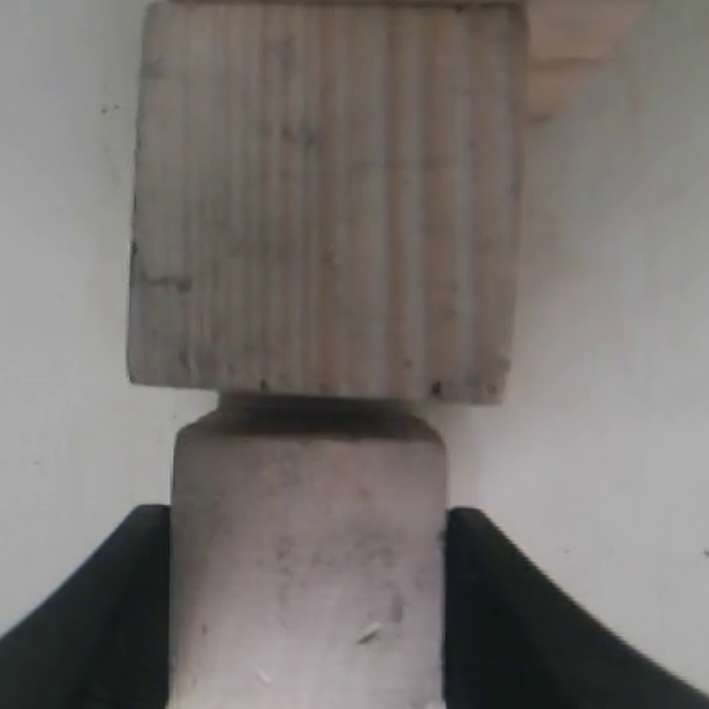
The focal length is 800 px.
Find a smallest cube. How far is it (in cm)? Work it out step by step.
Pixel: (309, 588)
Endpoints: (172, 556), (443, 563)
Span in the image = √((443 − 172)² + (563 − 556)²) = 271 px
Real span ≈ 3.4 cm
Depth = focal length × real span / span in the image = 800 × 3.4 / 271 = 10.0 cm
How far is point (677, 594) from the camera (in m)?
0.144
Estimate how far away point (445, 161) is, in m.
0.097
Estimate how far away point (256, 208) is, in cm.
9.9
